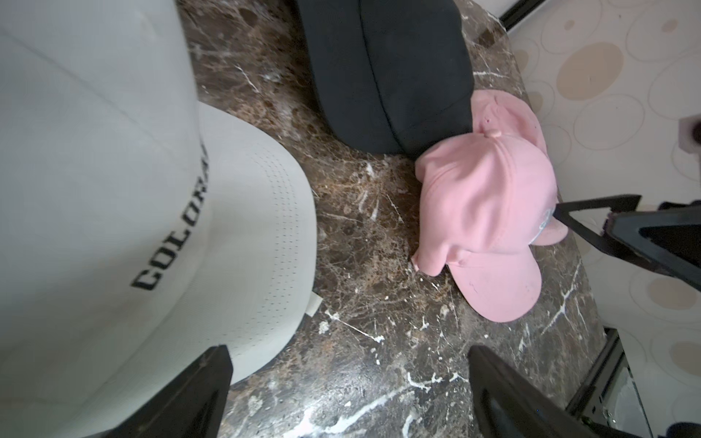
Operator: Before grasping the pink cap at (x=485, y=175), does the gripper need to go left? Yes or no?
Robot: No.
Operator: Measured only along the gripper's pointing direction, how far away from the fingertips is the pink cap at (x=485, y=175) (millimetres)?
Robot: 145 millimetres.
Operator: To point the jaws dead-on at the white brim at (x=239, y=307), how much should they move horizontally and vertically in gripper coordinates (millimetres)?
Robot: It's 68 millimetres left and 28 millimetres down in the gripper's frame.
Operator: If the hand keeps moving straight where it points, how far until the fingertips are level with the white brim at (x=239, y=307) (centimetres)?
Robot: I'd say 5.1 centimetres.
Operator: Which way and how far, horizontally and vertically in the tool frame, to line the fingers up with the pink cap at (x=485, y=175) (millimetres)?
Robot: The sideways and vertical offset from the gripper's axis to the pink cap at (x=485, y=175) is 121 millimetres right and 22 millimetres up.
